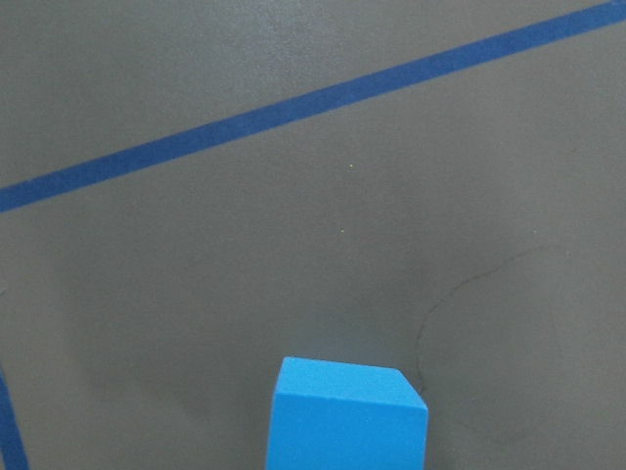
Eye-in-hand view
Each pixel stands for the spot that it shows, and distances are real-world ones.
Query: How distant is the spot at (487, 414) from the spot at (161, 209)?
Result: 16.5 centimeters or so.
Query: How distant is the spot at (223, 297) from the spot at (484, 285)?
Result: 11.3 centimeters or so.
Query: How distant is the spot at (563, 315) from the spot at (542, 446)?
Result: 5.6 centimeters or so.
Query: If I'm looking through this camera, how far away is the spot at (542, 446)?
Result: Close to 19.2 centimeters.
Query: What depth does the camera see the spot at (487, 414) at?
Result: Depth: 19.2 centimeters.
